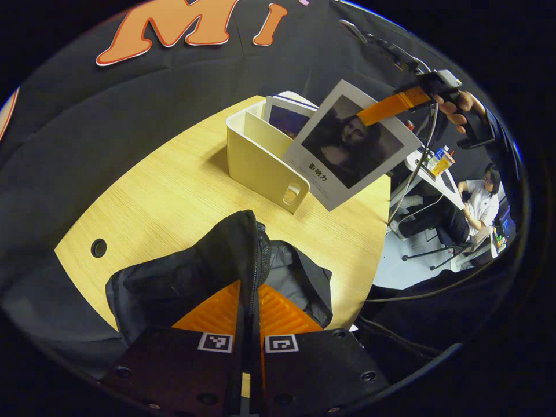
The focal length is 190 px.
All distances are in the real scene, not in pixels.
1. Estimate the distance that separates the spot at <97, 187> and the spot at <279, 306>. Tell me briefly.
The distance is about 0.571 meters.
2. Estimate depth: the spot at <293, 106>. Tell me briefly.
It's 0.369 meters away.
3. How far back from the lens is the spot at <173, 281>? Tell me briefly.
Its depth is about 0.288 meters.
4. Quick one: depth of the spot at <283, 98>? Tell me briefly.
Depth: 0.376 meters.
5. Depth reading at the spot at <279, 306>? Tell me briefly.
Maybe 0.100 meters.
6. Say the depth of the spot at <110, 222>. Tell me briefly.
About 0.345 meters.
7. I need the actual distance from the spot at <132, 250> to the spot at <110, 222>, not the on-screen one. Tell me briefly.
Roughly 0.129 meters in a straight line.
